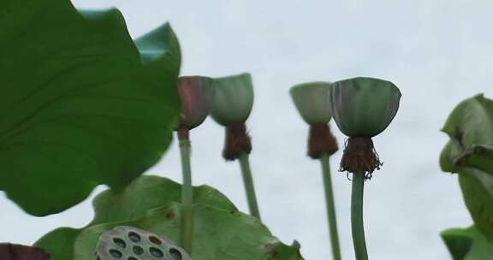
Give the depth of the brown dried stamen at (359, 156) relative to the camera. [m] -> 1.59 m.
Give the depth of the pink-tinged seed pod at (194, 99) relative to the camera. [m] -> 1.75 m.
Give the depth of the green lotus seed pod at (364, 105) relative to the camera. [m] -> 1.57 m.
